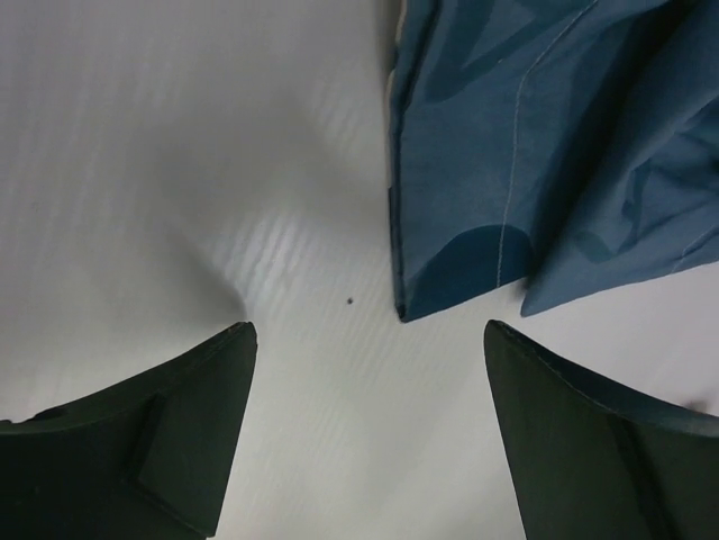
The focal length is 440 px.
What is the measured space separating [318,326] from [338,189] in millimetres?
53

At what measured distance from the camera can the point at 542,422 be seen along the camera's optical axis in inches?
3.78

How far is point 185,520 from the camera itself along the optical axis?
0.09 m

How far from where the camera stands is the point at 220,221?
0.410 ft

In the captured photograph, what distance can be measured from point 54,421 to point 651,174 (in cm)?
23.0

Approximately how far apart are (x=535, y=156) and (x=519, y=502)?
11.7 cm

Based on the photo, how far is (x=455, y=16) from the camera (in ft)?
0.40

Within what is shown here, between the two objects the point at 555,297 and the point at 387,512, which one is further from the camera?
the point at 387,512

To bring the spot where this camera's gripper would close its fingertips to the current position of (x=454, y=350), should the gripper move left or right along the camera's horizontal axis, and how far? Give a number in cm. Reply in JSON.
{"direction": "right", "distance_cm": 4.1}

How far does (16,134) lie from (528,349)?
0.13 meters

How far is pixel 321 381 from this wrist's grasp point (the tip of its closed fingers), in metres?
0.04

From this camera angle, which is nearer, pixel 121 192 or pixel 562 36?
pixel 121 192

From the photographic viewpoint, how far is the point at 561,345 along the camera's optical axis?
0.822 feet

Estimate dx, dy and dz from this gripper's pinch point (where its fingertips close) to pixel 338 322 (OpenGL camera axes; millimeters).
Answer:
(-11, 0, -15)

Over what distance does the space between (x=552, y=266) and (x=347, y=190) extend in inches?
4.18

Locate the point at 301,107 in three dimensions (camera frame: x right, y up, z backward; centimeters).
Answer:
(-1.7, 4.4, -11.8)

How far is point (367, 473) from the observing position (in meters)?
0.23

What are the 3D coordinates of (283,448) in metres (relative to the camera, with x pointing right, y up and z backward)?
(-0.036, -0.077, -0.191)

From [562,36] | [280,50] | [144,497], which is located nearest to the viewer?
[144,497]

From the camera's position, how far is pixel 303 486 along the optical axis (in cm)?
21.3

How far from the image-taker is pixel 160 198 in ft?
0.38

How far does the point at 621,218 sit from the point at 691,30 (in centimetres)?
7.5

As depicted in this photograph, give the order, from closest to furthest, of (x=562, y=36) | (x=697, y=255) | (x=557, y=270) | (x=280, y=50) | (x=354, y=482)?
(x=280, y=50), (x=562, y=36), (x=557, y=270), (x=354, y=482), (x=697, y=255)

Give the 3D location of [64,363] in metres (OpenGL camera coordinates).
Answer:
(-0.088, -0.027, -0.127)

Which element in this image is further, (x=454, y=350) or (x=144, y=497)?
(x=454, y=350)

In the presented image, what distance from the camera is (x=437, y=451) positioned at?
0.832ft

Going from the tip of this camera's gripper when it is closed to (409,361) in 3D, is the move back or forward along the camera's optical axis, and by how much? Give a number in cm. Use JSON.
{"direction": "forward", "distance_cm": 4.6}
